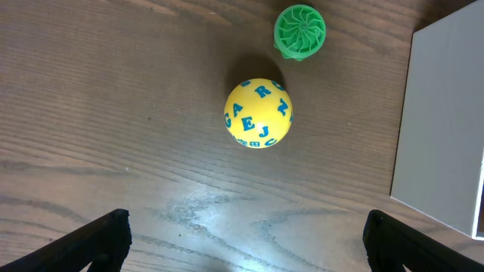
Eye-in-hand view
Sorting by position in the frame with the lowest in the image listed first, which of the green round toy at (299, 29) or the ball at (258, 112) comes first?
The ball

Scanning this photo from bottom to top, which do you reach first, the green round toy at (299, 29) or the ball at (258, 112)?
The ball

